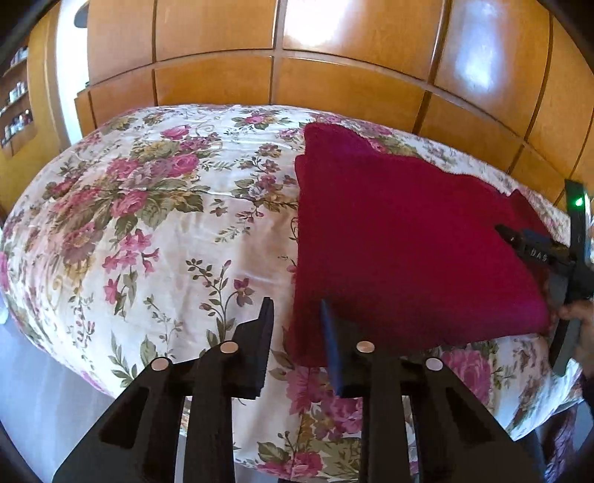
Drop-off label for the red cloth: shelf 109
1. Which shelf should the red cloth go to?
Shelf 109
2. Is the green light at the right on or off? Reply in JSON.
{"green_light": "on"}
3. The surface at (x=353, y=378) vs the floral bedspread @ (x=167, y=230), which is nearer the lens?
The surface at (x=353, y=378)
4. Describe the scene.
A dark red cloth lies on a large surface covered in cream fabric with pink flowers and green leaves. Glossy wood panelling runs behind it, and black gripper jaws reach in from the bottom. At the right, a hand is next to another black device with a small green light.
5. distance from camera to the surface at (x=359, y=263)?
Approx. 13.9 centimeters
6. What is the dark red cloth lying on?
A floral-patterned fabric surface
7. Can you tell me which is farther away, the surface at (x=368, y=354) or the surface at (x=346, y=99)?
The surface at (x=346, y=99)
